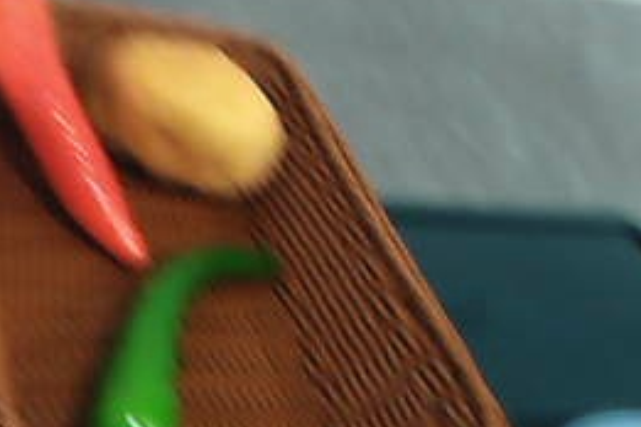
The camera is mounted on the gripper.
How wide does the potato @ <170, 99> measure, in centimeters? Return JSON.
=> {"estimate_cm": 6.2}
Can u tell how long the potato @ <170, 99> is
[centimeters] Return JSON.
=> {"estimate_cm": 8.8}
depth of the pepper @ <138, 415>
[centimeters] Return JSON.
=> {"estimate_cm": 36.5}
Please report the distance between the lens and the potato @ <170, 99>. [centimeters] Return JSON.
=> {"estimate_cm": 47.7}
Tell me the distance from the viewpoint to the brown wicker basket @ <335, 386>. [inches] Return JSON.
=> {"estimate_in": 17.9}
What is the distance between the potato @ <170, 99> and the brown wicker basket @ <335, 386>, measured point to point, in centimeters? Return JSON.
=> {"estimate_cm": 14.2}
